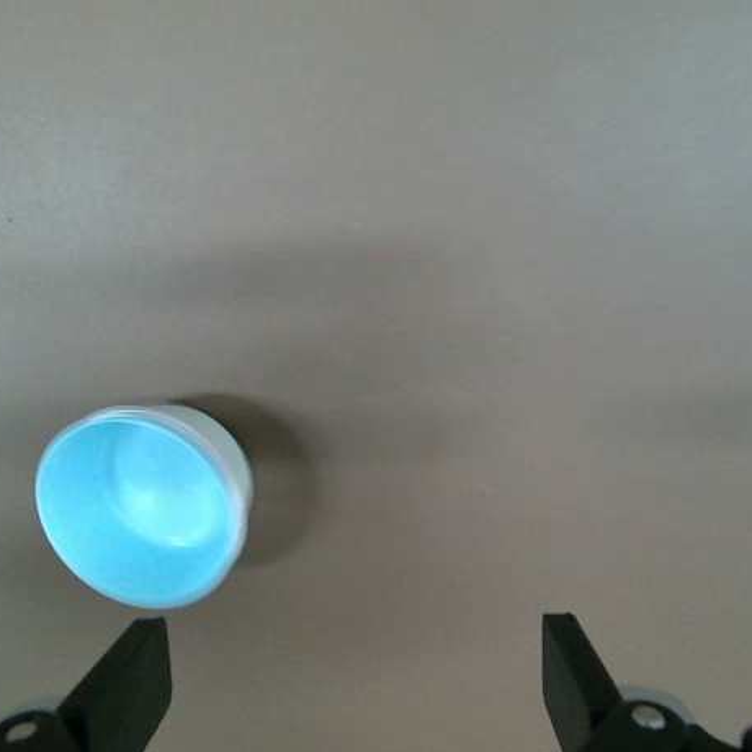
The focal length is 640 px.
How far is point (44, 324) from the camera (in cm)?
39.8
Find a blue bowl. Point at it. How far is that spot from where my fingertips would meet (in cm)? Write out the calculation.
Where the fingertips would meet: at (356, 625), depth: about 16.4 cm
Blue bowl: at (141, 504), depth: about 39.8 cm
Ahead = object depth - fingertip depth = 39.8 - 16.4 = 23.4 cm
Right of the fingertips: about -15.1 cm
Down from the fingertips: about 0.9 cm
Straight-line distance = sqrt(ahead^2 + right^2 + down^2) = sqrt(23.4^2 + (-15.1)^2 + 0.9^2) = 27.9 cm
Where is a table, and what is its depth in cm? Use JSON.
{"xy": [608, 326], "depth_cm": 35.0}
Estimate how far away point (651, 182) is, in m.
0.326
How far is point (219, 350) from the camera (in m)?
0.387
